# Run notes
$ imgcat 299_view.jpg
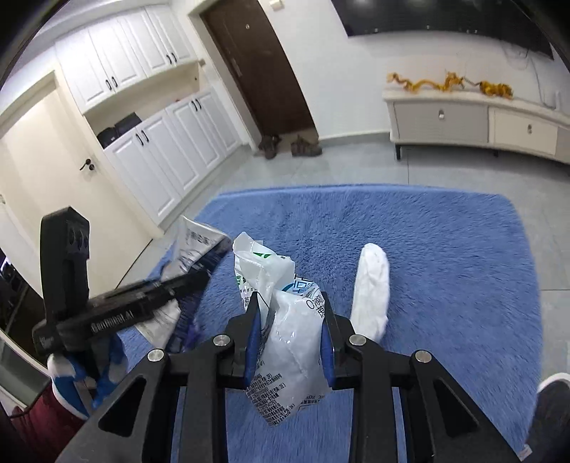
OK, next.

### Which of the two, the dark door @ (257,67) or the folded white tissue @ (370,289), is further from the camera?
The dark door

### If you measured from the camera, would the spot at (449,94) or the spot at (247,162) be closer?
The spot at (449,94)

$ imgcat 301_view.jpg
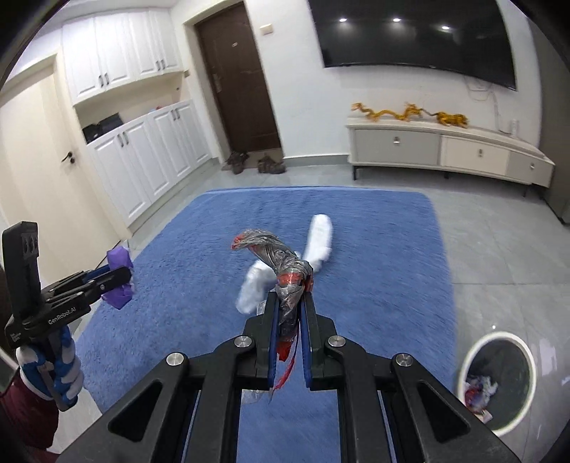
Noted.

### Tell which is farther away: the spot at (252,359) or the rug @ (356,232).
The rug @ (356,232)

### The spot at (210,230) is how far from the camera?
Roughly 44.5 cm

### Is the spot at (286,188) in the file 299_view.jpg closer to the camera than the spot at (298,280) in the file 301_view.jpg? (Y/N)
N

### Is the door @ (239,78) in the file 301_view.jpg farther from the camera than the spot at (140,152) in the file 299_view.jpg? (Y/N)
Y

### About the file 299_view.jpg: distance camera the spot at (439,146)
Roughly 113.2 cm

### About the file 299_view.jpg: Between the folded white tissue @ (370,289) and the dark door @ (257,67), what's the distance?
Roughly 259.0 cm

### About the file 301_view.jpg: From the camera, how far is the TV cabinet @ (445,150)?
Roughly 107.9 cm

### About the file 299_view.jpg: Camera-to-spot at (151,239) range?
Roughly 181.3 cm

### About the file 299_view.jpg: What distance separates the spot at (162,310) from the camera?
Roughly 14.7 cm

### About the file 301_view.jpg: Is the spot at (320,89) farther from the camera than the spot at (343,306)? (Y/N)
Y

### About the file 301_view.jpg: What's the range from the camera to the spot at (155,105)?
Roughly 177.7 cm

